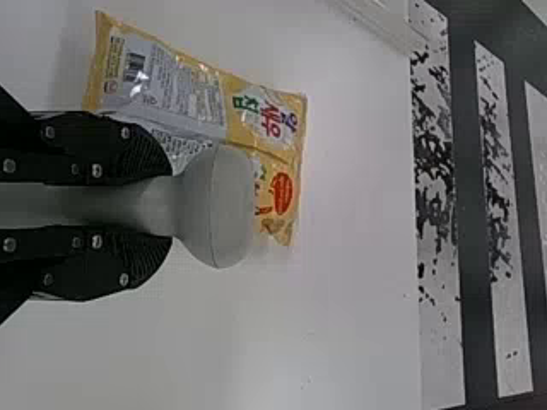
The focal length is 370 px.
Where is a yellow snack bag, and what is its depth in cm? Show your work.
Position in the image: (152, 86)
Edges: (87, 85), (299, 172)
Size in pixels = √((299 − 87)² + (172 − 85)²) = 229 px
Real size ≈ 22.6 cm
Depth = focal length × real size / size in pixels = 370 × 22.6 / 229 = 36.5 cm
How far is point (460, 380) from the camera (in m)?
1.837
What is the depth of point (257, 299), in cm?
42.2
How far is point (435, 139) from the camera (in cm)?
206.3
